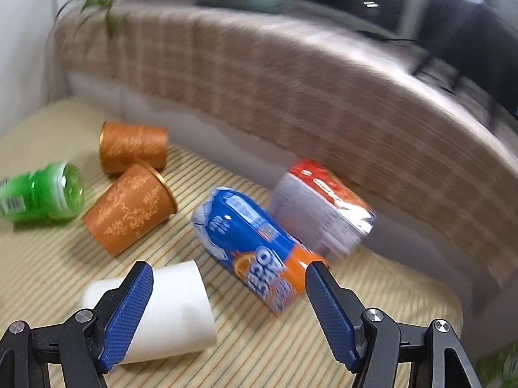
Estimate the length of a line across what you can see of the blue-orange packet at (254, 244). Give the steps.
Actual size ≈ 5.9 cm
Edge pixels: (230, 272), (275, 221)
Apparent size = sqrt((275 - 230)^2 + (272 - 221)^2) = 68 px
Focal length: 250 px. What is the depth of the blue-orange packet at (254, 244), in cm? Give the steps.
Distance from the camera = focal length * actual size / apparent size = 250 * 5.9 / 68 = 21.7 cm
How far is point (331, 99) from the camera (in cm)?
22.0
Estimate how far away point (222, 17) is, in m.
0.235
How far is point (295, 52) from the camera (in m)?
0.210
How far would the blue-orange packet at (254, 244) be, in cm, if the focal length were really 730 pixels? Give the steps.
Distance from the camera = focal length * actual size / apparent size = 730 * 5.9 / 68 = 63.3 cm
